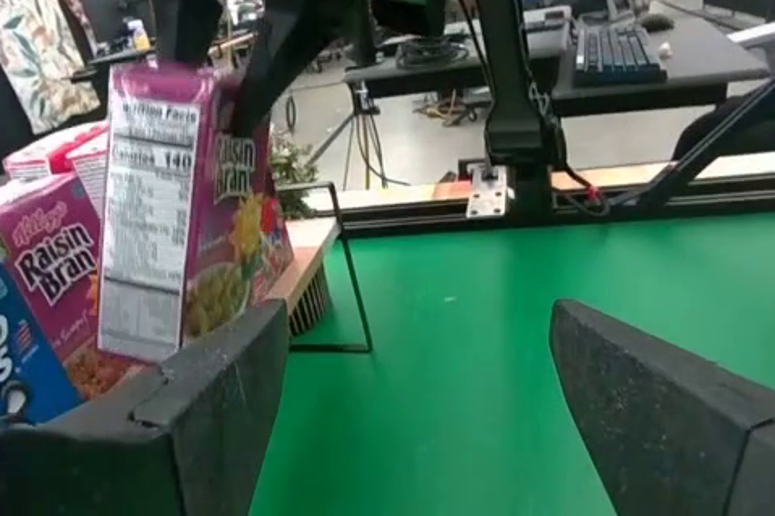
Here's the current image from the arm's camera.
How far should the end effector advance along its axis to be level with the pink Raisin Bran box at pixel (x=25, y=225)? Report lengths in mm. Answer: 133
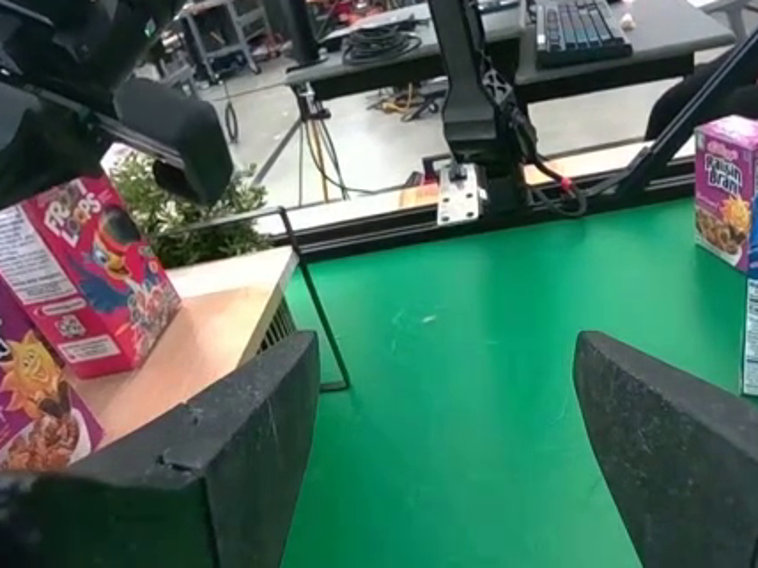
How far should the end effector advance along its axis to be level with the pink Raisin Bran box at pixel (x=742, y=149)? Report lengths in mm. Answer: 361
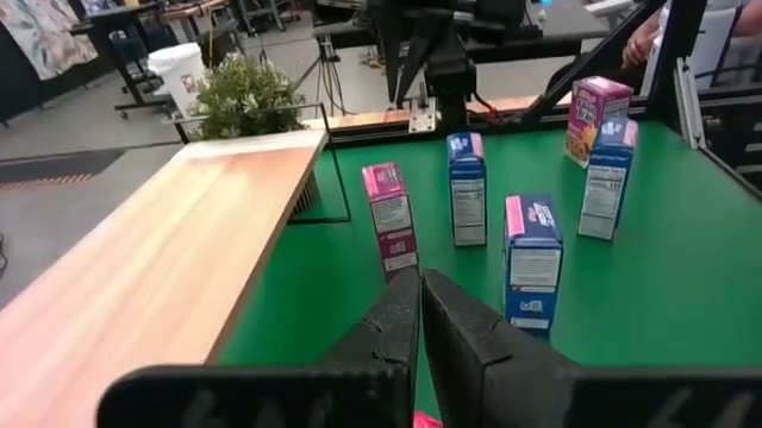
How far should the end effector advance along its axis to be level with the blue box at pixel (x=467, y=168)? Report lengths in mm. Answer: 316
